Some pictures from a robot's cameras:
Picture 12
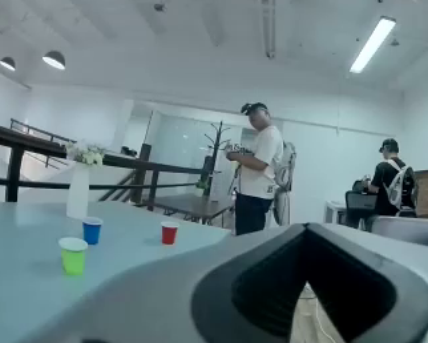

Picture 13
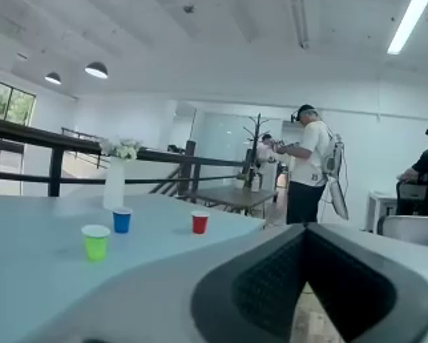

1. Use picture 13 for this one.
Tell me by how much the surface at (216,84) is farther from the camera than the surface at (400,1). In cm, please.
291 cm
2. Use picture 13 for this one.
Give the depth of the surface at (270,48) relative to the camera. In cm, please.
348 cm
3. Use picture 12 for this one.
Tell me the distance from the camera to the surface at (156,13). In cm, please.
340 cm
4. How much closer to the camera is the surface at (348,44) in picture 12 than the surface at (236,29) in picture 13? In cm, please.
115 cm
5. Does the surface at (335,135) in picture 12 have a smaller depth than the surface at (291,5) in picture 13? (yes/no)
no
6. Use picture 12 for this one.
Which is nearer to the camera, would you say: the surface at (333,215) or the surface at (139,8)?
the surface at (333,215)
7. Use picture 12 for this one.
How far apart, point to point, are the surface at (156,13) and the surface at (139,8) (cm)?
37 cm
